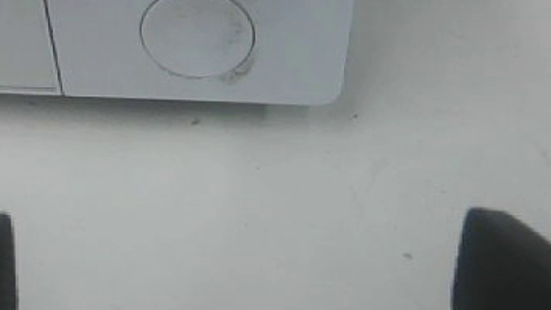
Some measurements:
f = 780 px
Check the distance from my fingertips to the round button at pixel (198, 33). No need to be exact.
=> The round button at pixel (198, 33) is 13 centimetres away.
